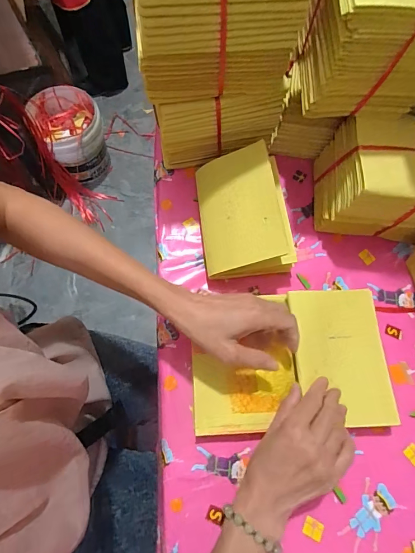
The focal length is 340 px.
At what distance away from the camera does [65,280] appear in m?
1.223

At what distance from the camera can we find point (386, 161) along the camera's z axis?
1.263ft

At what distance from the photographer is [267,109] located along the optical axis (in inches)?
16.73

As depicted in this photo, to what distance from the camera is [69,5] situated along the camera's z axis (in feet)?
3.705

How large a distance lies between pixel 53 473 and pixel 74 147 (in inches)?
41.33

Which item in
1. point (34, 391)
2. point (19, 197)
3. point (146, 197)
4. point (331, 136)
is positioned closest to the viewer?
point (34, 391)

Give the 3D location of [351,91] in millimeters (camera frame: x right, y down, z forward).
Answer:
(154, -199, 353)

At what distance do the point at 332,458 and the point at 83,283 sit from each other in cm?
106.2

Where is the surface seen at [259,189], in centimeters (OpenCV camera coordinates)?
(6.5, -11.1, 42.2)

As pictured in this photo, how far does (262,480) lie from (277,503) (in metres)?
0.024

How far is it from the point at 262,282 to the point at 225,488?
24.9cm

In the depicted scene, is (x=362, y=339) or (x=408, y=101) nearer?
(x=408, y=101)

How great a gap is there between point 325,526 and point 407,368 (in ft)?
0.693

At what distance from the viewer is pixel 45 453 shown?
1.022ft

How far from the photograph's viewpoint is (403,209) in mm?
411

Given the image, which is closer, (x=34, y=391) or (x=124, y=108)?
(x=34, y=391)

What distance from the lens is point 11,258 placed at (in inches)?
47.32

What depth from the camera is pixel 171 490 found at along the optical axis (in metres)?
0.405

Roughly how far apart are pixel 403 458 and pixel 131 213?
3.763 ft

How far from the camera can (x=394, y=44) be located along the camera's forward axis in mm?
297

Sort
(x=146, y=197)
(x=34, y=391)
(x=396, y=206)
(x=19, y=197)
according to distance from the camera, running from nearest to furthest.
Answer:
(x=34, y=391) → (x=19, y=197) → (x=396, y=206) → (x=146, y=197)

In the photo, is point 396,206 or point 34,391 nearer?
point 34,391

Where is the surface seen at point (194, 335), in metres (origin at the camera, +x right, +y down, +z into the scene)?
(-0.013, 0.058, 0.349)
